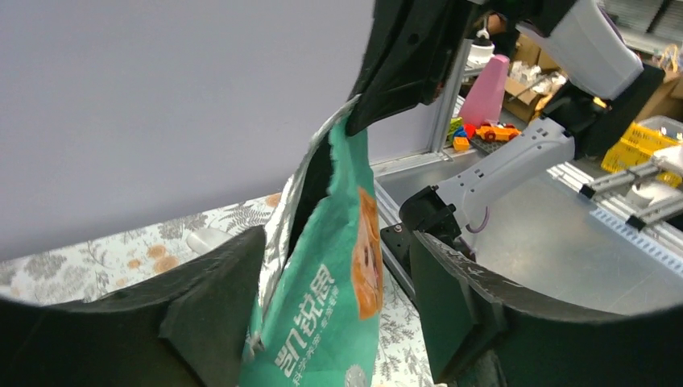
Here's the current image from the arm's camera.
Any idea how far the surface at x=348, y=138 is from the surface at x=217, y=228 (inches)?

18.5

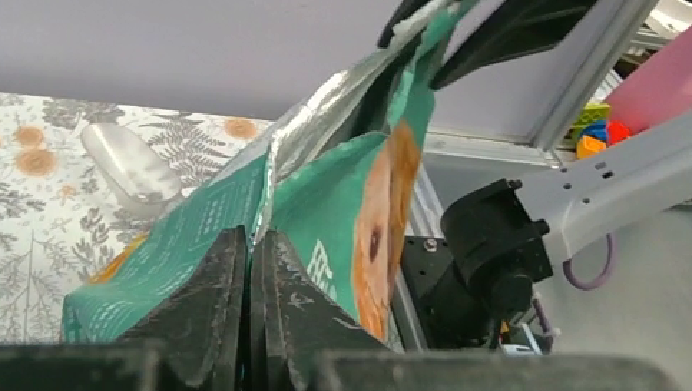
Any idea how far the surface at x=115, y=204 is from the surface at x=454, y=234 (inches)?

12.7

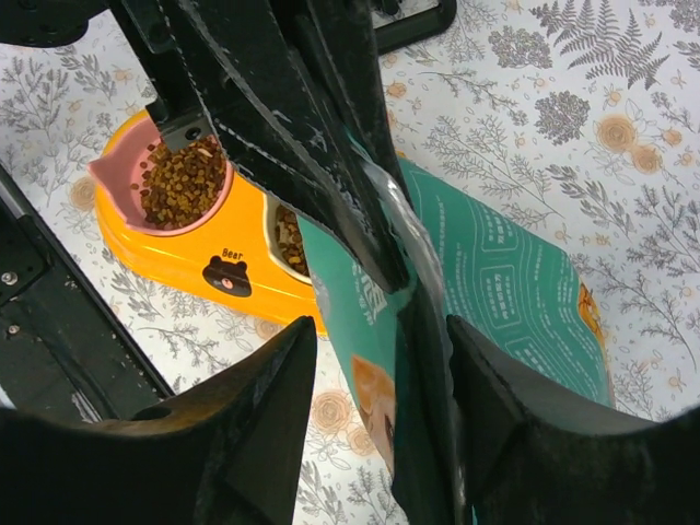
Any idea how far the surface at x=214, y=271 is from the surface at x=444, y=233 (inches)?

11.8

